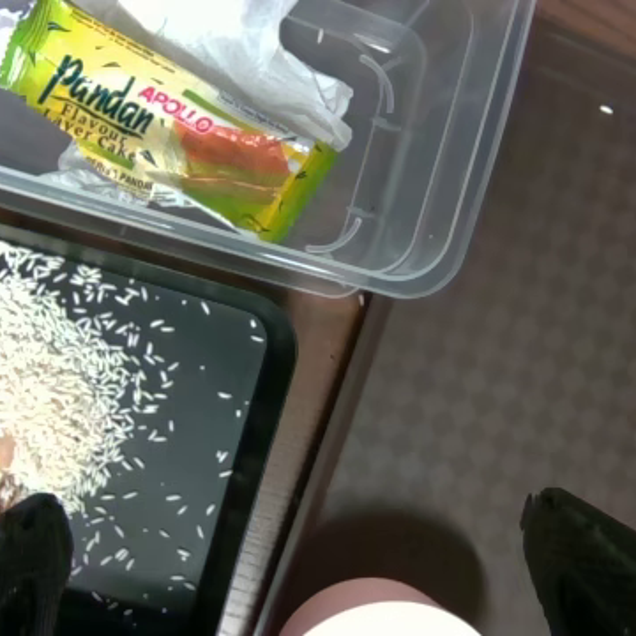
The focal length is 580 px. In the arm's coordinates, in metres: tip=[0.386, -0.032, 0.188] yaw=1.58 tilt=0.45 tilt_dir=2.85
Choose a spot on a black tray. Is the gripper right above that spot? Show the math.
Black tray: at (235, 363)
Going straight down, the gripper lands at: (235, 376)
Error right in the picture ~ 0.000 m
Error up in the picture ~ 0.007 m
Picture right, in the arm's axes = (cos(yaw), sin(yaw)) = (cos(1.58), sin(1.58)) = (-0.009, 1.000)
Picture up, in the arm's axes = (-sin(yaw), cos(yaw)) = (-1.000, -0.009)
Move = error right * picture right + error up * picture up = 0.000 * (-0.009, 1.000) + 0.007 * (-1.000, -0.009) = (-0.007, 0.000) m
Target = tip + move = (0.386, -0.032) + (-0.007, 0.000) = (0.379, -0.032) m
Length of the move = sqrt((-0.007)**2 + 0.000**2) = 0.007 m
Lined up (within 0.02 m)? 0.007 < 0.02, so yes
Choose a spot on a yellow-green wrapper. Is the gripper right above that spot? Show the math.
Yellow-green wrapper: at (165, 133)
Going straight down, the gripper lands at: (235, 376)
Error right in the picture ~ -0.032 m
Error up in the picture ~ 0.110 m
Picture right, in the arm's axes = (cos(yaw), sin(yaw)) = (cos(1.58), sin(1.58)) = (-0.009, 1.000)
Picture up, in the arm's axes = (-sin(yaw), cos(yaw)) = (-1.000, -0.009)
Move = error right * picture right + error up * picture up = -0.032 * (-0.009, 1.000) + 0.110 * (-1.000, -0.009) = (-0.110, -0.033) m
Target = tip + move = (0.386, -0.032) + (-0.110, -0.033) = (0.276, -0.065) m
Length of the move = sqrt((-0.110)**2 + (-0.033)**2) = 0.115 m
Lined up (within 0.02 m)? 0.115 >= 0.02, so no
